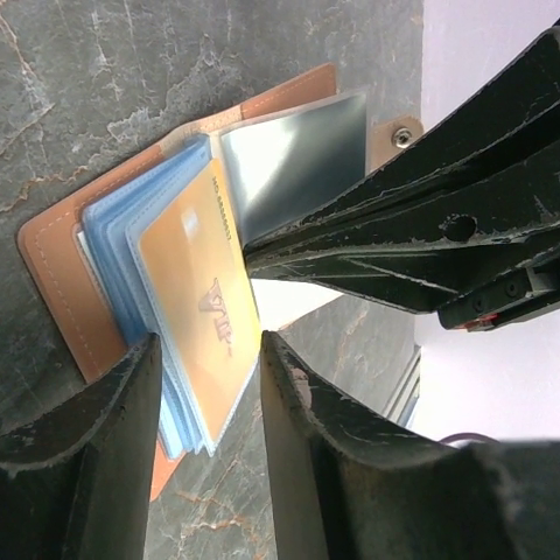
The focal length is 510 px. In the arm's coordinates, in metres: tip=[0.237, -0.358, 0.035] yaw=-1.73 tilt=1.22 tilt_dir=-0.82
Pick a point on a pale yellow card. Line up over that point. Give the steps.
Pale yellow card: at (188, 244)
Going straight down, the gripper lands at: (179, 341)
Gap right in the picture ≈ 0.004 m
Gap up in the picture ≈ 0.030 m
Picture right, in the arm's axes = (cos(yaw), sin(yaw)) = (cos(-1.73), sin(-1.73)) = (-0.159, -0.987)
Picture up, in the arm's axes = (-sin(yaw), cos(yaw)) = (0.987, -0.159)
Move = gap right × picture right + gap up × picture up = 0.004 × (-0.159, -0.987) + 0.030 × (0.987, -0.159) = (0.029, -0.009) m
Target = tip + move = (0.237, -0.358) + (0.029, -0.009) = (0.266, -0.367) m
Length of the move = √(0.029² + (-0.009)²) = 0.030 m
Lined up before moving (within 0.02 m)? 0.030 ≥ 0.02, so no
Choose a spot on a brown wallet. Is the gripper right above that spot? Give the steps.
Brown wallet: at (61, 271)
Going straight down, the gripper lands at: (179, 341)
Gap right in the picture ≈ -0.034 m
Gap up in the picture ≈ 0.023 m
Picture right, in the arm's axes = (cos(yaw), sin(yaw)) = (cos(-1.73), sin(-1.73)) = (-0.159, -0.987)
Picture up, in the arm's axes = (-sin(yaw), cos(yaw)) = (0.987, -0.159)
Move = gap right × picture right + gap up × picture up = -0.034 × (-0.159, -0.987) + 0.023 × (0.987, -0.159) = (0.028, 0.030) m
Target = tip + move = (0.237, -0.358) + (0.028, 0.030) = (0.265, -0.328) m
Length of the move = √(0.028² + 0.030²) = 0.041 m
Lined up (within 0.02 m)? 0.041 ≥ 0.02, so no
